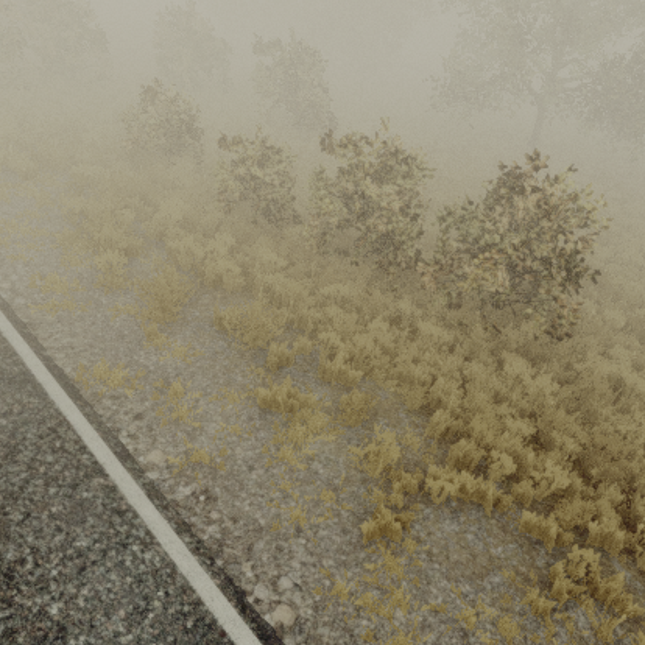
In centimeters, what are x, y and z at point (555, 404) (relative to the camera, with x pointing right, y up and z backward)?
(344, -121, -704)

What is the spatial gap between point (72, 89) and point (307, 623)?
840 inches

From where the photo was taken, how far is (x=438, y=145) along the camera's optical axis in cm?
2240

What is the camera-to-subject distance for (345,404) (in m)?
6.60

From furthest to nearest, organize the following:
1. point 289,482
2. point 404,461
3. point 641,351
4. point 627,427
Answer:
point 641,351 > point 627,427 > point 404,461 > point 289,482

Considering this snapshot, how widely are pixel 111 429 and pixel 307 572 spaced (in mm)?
2928

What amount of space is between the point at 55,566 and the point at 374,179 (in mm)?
8754

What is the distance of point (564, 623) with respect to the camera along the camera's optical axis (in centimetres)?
461

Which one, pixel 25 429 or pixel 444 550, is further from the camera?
pixel 25 429

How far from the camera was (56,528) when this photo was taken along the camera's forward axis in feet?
15.6

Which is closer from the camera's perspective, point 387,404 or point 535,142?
point 387,404

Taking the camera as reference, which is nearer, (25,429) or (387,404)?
(25,429)

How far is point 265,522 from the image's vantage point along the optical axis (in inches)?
207

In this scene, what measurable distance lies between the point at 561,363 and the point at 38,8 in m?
23.5

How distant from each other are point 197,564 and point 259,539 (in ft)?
2.22

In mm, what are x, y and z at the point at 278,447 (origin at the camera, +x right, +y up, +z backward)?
(-530, -1567, -6183)

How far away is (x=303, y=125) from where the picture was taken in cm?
2194

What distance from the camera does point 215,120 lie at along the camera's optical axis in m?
19.3

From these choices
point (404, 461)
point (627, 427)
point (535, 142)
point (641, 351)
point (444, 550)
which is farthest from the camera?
point (535, 142)
